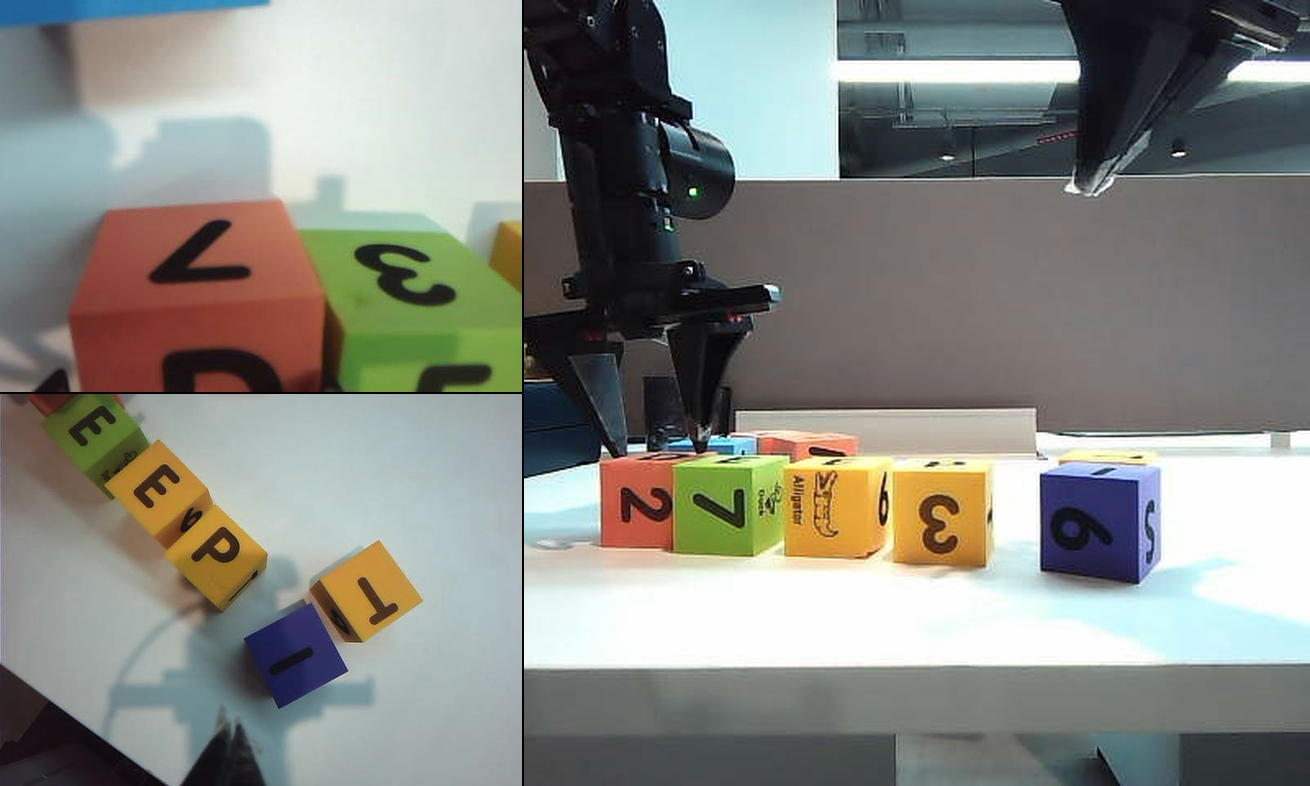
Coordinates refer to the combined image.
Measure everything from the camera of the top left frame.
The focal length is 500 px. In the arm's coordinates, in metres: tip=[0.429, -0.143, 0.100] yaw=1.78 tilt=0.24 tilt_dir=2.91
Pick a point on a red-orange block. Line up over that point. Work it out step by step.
Red-orange block: pixel (199, 334)
Where the gripper would land: (192, 372)
Gap right in the picture: about 0.001 m
Gap up in the picture: about 0.009 m
Picture right, in the arm's axes = (cos(yaw), sin(yaw)) = (cos(1.78), sin(1.78)) = (-0.208, 0.978)
Picture up, in the arm's axes = (-sin(yaw), cos(yaw)) = (-0.978, -0.208)
Move = gap right * picture right + gap up * picture up = 0.001 * (-0.208, 0.978) + 0.009 * (-0.978, -0.208) = (-0.009, -0.001) m
Goal = tip + move = (0.429, -0.143) + (-0.009, -0.001) = (0.420, -0.144) m
Distance to move = sqrt((-0.009)^2 + (-0.001)^2) = 0.009 m
Lined up already (within 0.02 m)? 0.009 < 0.02, so yes
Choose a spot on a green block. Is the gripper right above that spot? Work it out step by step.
Green block: pixel (428, 334)
Where the gripper would land: (192, 372)
Gap right in the picture: about 0.050 m
Gap up in the picture: about 0.005 m
Picture right, in the arm's axes = (cos(yaw), sin(yaw)) = (cos(1.78), sin(1.78)) = (-0.208, 0.978)
Picture up, in the arm's axes = (-sin(yaw), cos(yaw)) = (-0.978, -0.208)
Move = gap right * picture right + gap up * picture up = 0.050 * (-0.208, 0.978) + 0.005 * (-0.978, -0.208) = (-0.015, 0.048) m
Goal = tip + move = (0.429, -0.143) + (-0.015, 0.048) = (0.414, -0.095) m
Distance to move = sqrt((-0.015)^2 + 0.048^2) = 0.050 m
Lined up (within 0.02 m)? 0.050 >= 0.02, so no
